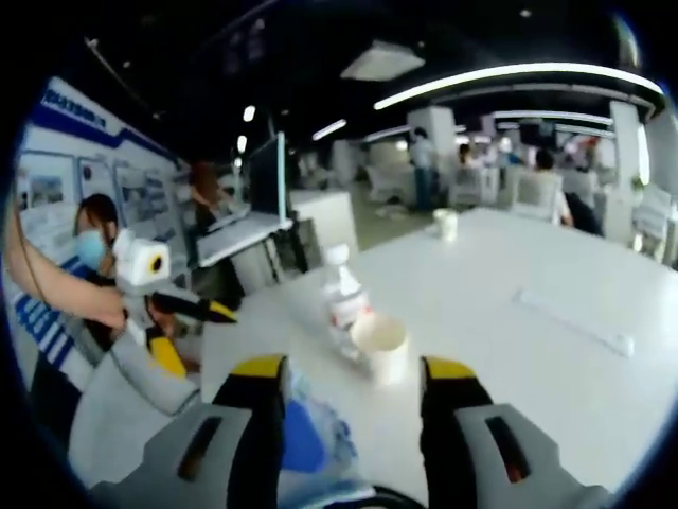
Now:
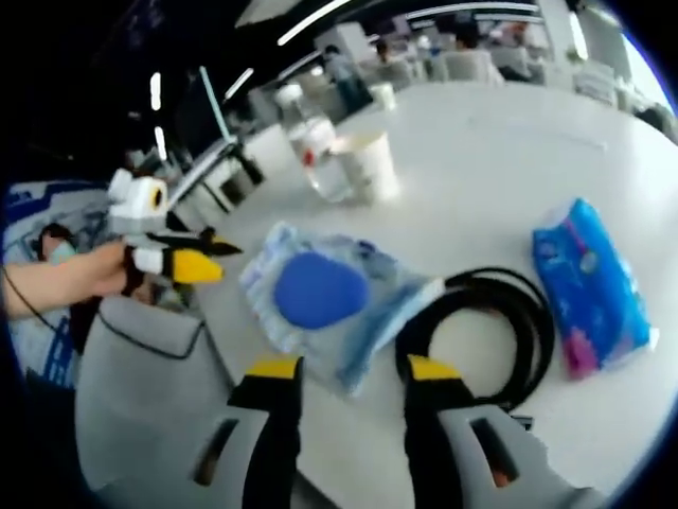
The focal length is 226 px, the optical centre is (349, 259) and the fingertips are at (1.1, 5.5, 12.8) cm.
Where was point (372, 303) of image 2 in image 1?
[322, 475]
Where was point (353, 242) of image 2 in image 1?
[336, 418]
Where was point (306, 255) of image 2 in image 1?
[296, 404]
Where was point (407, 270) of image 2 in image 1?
[358, 469]
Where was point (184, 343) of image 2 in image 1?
[176, 403]
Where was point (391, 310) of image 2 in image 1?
[329, 491]
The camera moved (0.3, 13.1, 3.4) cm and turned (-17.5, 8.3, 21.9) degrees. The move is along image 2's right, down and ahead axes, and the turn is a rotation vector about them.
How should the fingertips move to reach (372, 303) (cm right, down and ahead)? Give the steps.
Same point in image 1: (322, 475)
Lens distortion: too large to triangulate
Depth: about 17.3 cm
Right of the camera = (x - centre x) * depth / focal length = (372 - 349) * 17.3 / 226 = 1.8 cm
Down from the camera = (y - centre y) * depth / focal length = (303 - 259) * 17.3 / 226 = 3.4 cm
From the fingertips = (right, down, depth) - fingertips = (1.8, 3.4, 17.3) - (1.1, 5.5, 12.8) = (0.7, -2.1, 4.5) cm
Is that point where the fingertips would close? no
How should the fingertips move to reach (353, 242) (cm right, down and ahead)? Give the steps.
Same point in image 1: (336, 418)
Lens distortion: too large to triangulate
Depth: about 23.7 cm
Right of the camera = (x - centre x) * depth / focal length = (353 - 349) * 23.7 / 226 = 0.4 cm
Down from the camera = (y - centre y) * depth / focal length = (242 - 259) * 23.7 / 226 = -1.8 cm
From the fingertips = (right, down, depth) - fingertips = (0.4, -1.8, 23.7) - (1.1, 5.5, 12.8) = (-0.7, -7.3, 10.9) cm
Is that point where the fingertips would close? no
